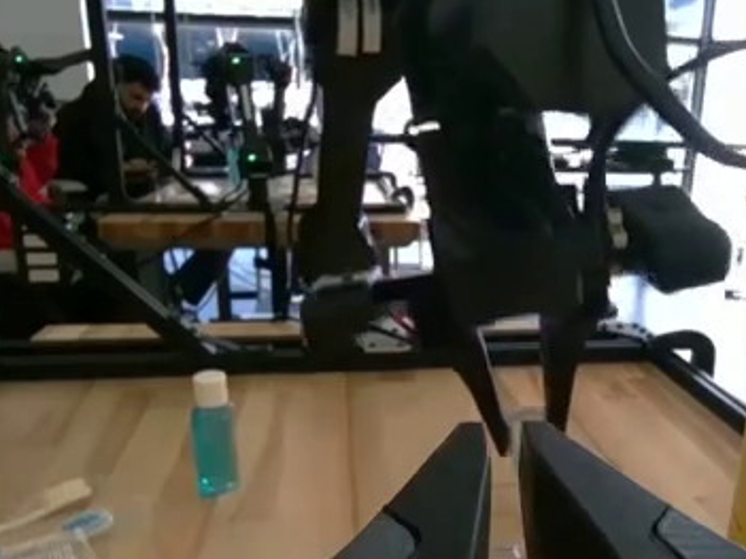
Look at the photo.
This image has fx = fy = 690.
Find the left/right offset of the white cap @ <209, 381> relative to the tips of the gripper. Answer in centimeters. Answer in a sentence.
Lining my fingers up with the white cap @ <209, 381> takes a sideways move of 18.2 centimeters left.
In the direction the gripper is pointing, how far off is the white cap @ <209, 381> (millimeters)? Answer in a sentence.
Moving straight along its axis, the tool tip reaches the level of the white cap @ <209, 381> after 351 millimeters.
